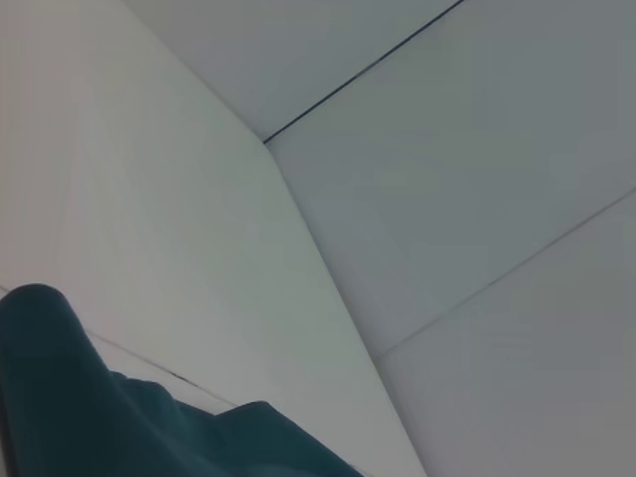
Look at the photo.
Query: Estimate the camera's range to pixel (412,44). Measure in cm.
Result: around 120.5cm
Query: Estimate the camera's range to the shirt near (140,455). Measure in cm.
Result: around 34.2cm
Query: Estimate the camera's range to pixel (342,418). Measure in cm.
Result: around 78.8cm
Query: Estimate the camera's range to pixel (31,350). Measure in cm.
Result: around 36.6cm
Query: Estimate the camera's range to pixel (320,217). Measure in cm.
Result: around 117.2cm
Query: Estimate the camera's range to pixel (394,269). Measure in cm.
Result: around 108.5cm
